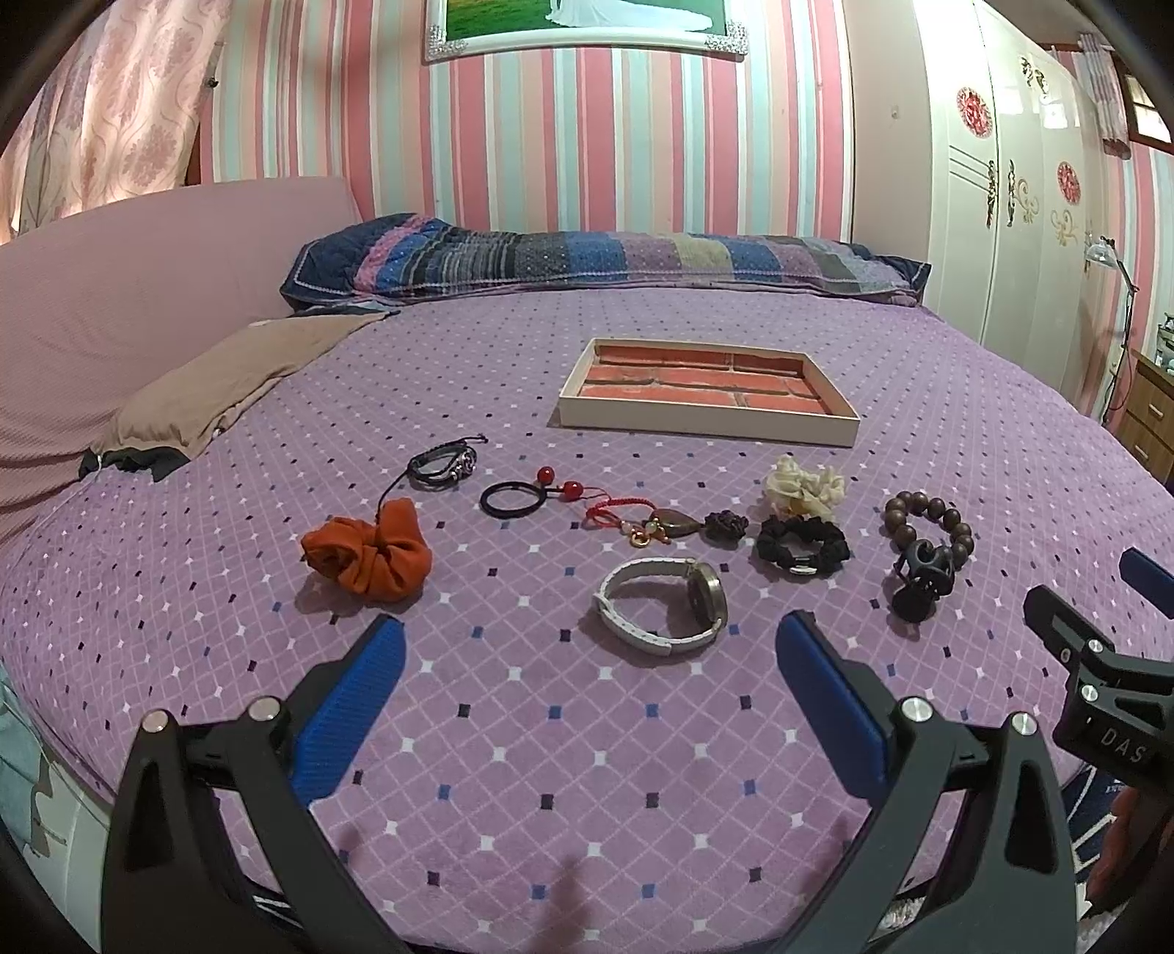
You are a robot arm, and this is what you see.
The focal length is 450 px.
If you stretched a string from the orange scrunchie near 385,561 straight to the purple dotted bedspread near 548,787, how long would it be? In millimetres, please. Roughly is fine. 171 mm
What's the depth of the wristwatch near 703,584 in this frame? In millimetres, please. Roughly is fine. 254 mm
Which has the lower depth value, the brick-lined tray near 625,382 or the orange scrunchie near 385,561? The orange scrunchie
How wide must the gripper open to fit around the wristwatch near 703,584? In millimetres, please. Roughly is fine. 77 mm
